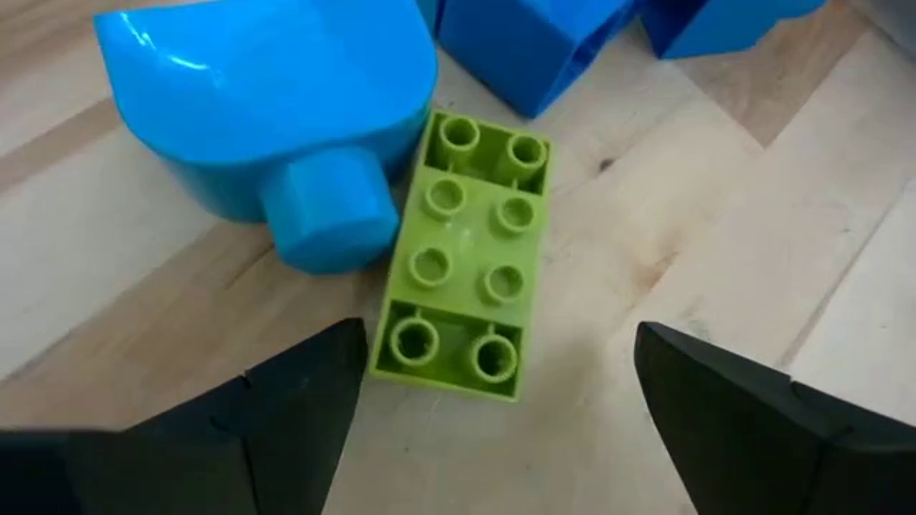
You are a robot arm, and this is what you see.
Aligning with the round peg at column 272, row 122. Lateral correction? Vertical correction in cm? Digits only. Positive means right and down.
[-4.6, -4.9]
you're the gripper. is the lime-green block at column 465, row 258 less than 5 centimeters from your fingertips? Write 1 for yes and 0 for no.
1
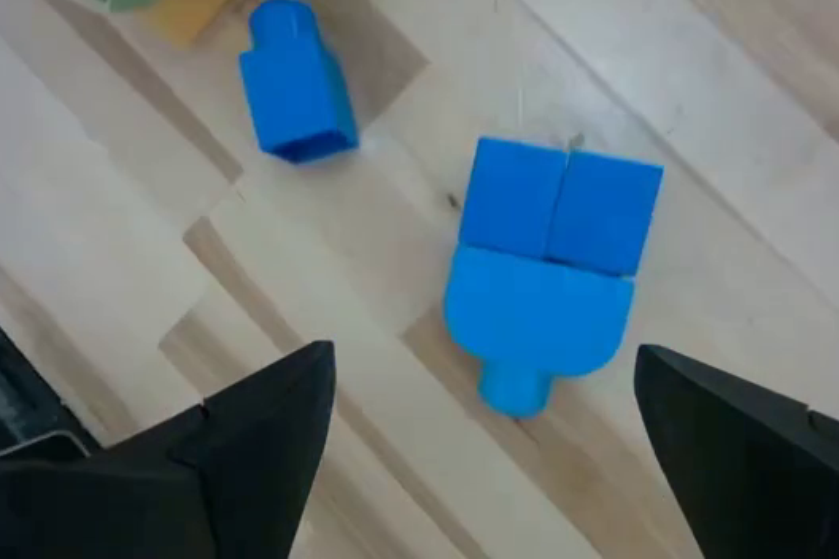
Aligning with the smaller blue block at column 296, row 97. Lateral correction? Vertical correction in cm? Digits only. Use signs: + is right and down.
[-6.4, -5.1]
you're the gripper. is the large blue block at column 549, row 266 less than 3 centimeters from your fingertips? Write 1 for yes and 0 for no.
0
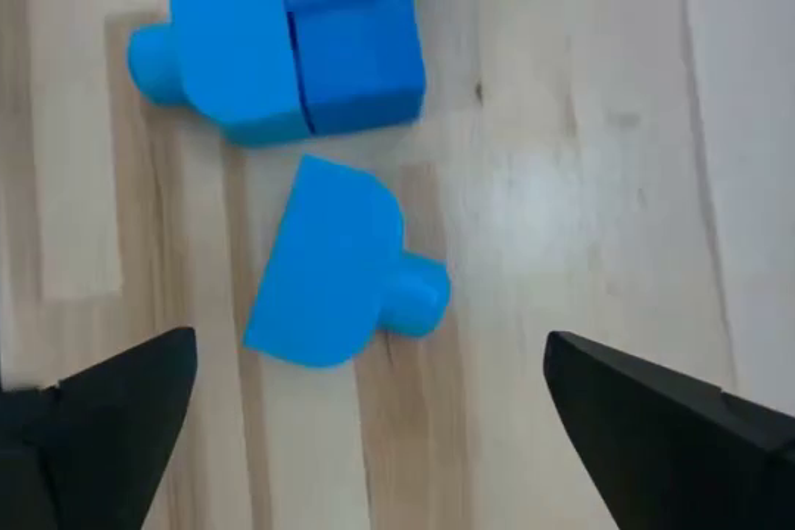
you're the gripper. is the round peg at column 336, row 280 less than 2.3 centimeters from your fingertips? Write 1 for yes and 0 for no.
0
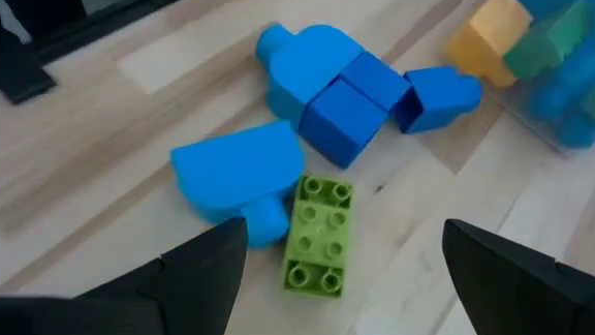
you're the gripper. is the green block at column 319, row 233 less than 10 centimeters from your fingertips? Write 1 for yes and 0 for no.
1
